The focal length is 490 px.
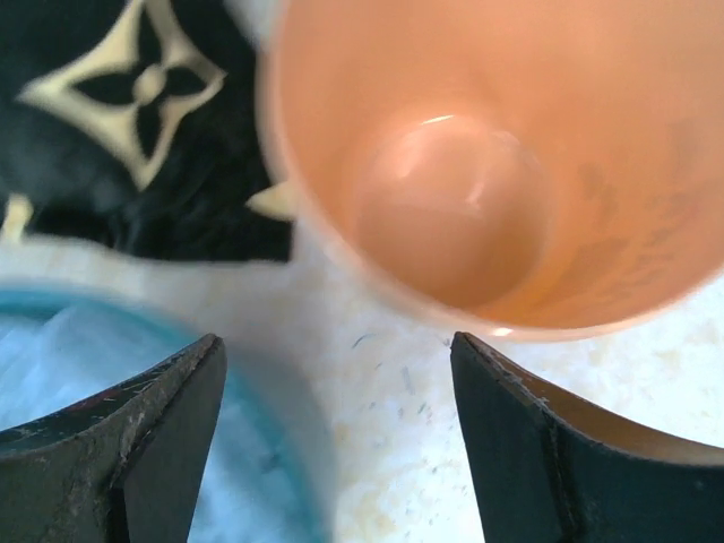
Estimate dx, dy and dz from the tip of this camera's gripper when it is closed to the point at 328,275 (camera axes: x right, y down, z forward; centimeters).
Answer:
(-2.4, -1.8, 30.1)

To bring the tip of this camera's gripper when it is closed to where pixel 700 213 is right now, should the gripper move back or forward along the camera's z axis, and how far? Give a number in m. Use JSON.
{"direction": "forward", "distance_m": 0.088}

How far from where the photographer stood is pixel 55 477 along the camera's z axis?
61 mm

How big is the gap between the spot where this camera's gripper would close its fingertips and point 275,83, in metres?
0.13

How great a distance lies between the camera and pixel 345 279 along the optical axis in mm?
449

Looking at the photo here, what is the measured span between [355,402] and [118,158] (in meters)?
0.28

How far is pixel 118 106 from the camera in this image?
34.9 centimetres

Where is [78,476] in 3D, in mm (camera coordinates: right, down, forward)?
(-39, 29, 66)

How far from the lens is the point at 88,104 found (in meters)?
0.34

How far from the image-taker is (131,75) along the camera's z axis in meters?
0.34

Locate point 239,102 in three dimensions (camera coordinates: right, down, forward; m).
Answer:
(-0.107, -0.147, 0.422)

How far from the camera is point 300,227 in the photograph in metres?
0.46

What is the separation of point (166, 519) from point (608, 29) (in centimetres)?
33.3

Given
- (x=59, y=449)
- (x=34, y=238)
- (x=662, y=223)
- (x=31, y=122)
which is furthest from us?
(x=34, y=238)

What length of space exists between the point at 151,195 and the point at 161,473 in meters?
0.36

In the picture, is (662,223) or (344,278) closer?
(662,223)

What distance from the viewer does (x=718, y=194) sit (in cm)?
23.1

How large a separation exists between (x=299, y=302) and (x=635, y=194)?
0.28m

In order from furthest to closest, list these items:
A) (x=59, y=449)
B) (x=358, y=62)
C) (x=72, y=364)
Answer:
(x=358, y=62), (x=72, y=364), (x=59, y=449)

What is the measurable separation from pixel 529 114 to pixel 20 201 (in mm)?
457

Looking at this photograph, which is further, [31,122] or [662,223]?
[31,122]

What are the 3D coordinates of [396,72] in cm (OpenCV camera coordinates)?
(2.5, -14.4, 35.6)

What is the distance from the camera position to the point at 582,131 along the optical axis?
36.2cm

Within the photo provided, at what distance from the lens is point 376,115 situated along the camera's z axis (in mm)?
399

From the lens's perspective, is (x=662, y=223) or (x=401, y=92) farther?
(x=401, y=92)

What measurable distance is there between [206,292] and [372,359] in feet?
0.54

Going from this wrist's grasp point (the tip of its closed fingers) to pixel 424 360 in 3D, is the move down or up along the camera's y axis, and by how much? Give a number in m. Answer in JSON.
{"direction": "down", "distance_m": 0.057}
